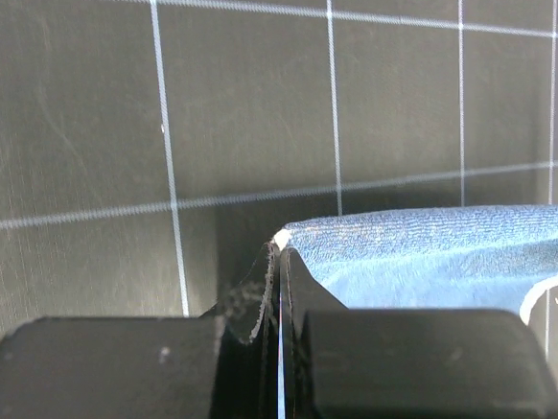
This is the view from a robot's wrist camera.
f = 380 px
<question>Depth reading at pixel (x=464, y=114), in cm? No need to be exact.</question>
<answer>28 cm</answer>
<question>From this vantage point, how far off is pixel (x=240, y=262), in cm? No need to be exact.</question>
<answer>23 cm</answer>
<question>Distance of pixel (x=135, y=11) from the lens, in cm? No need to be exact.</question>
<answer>19 cm</answer>
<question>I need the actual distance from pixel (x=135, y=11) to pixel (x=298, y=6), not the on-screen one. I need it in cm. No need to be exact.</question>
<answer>9 cm</answer>
